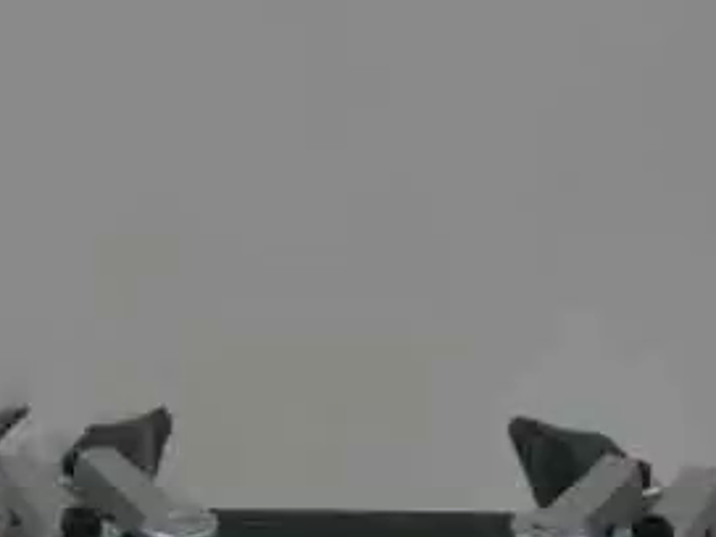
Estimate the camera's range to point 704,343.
640mm
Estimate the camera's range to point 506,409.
654mm
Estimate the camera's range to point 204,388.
653mm
